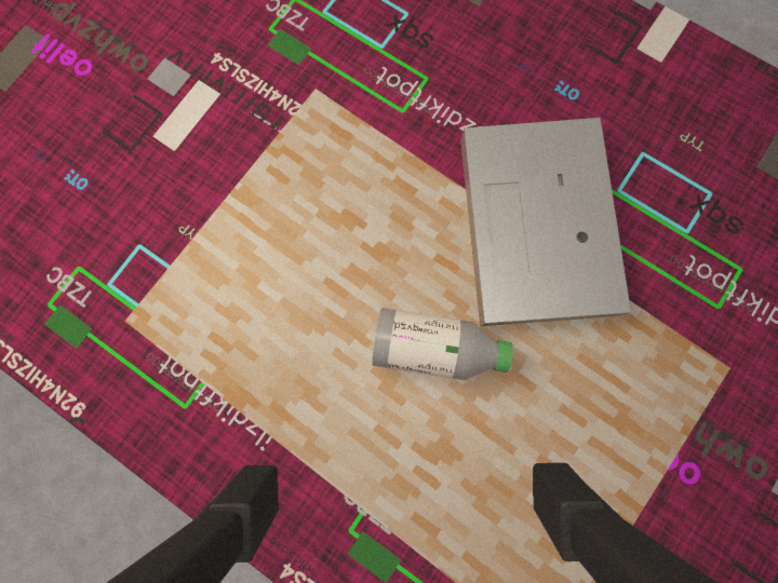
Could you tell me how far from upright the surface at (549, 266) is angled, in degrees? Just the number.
90
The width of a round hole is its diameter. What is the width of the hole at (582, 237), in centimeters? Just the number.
1.2
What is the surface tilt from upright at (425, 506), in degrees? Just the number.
90
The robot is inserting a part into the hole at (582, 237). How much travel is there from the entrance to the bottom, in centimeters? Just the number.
1.9
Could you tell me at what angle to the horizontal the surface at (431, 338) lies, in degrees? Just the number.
8
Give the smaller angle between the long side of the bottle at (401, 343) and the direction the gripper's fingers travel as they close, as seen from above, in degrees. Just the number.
10
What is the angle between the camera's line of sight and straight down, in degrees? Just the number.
10
